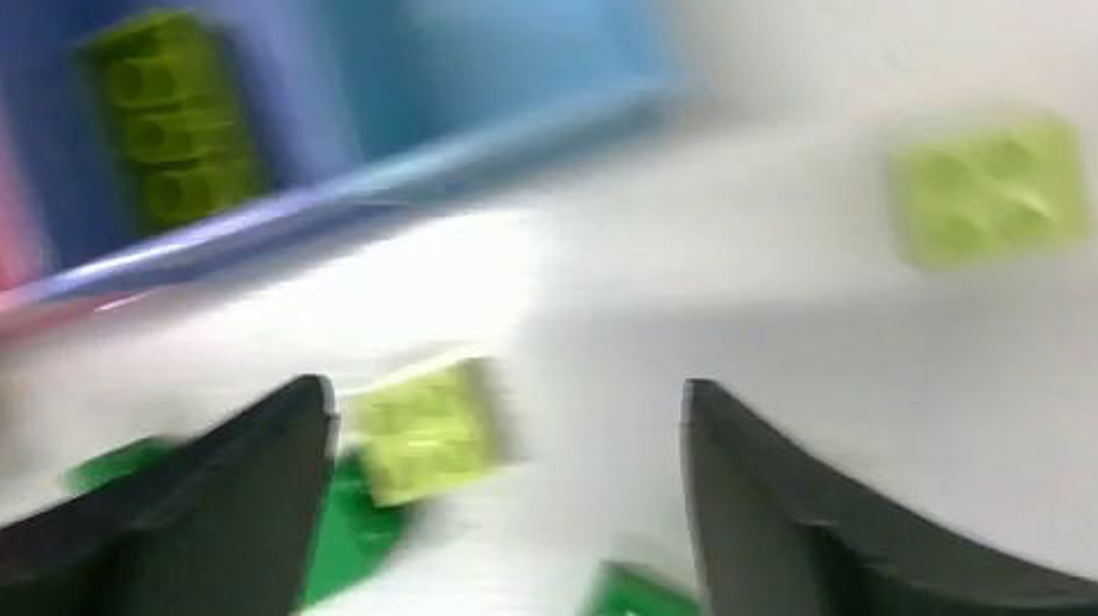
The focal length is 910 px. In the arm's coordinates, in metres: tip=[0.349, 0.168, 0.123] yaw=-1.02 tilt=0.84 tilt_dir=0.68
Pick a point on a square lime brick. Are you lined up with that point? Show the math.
Square lime brick: pixel (430, 427)
Spot straight below the gripper: (576, 337)
Offset right in the image ≈ -0.037 m
Offset up in the image ≈ -0.023 m
Image right, in the arm's axes = (cos(yaw), sin(yaw)) = (cos(-1.02), sin(-1.02)) = (0.523, -0.852)
Image up, in the arm's axes = (-sin(yaw), cos(yaw)) = (0.852, 0.523)
Move = offset right * image right + offset up * image up = -0.037 * (0.523, -0.852) + (-0.023) * (0.852, 0.523) = (-0.039, 0.019) m
Target = tip + move = (0.349, 0.168) + (-0.039, 0.019) = (0.310, 0.187) m
Length of the move = sqrt((-0.039)^2 + 0.019^2) = 0.043 m
Lined up (within 0.02 m)? 0.043 >= 0.02, so no
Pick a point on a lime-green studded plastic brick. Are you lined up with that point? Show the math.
Lime-green studded plastic brick: pixel (1004, 192)
Spot straight below the gripper: (576, 337)
Offset right in the image ≈ 0.109 m
Offset up in the image ≈ 0.040 m
Image right, in the arm's axes = (cos(yaw), sin(yaw)) = (cos(-1.02), sin(-1.02)) = (0.523, -0.852)
Image up, in the arm's axes = (-sin(yaw), cos(yaw)) = (0.852, 0.523)
Move = offset right * image right + offset up * image up = 0.109 * (0.523, -0.852) + 0.040 * (0.852, 0.523) = (0.091, -0.072) m
Target = tip + move = (0.349, 0.168) + (0.091, -0.072) = (0.440, 0.096) m
Length of the move = sqrt(0.091^2 + (-0.072)^2) = 0.116 m
Lined up (within 0.02 m)? 0.116 >= 0.02, so no
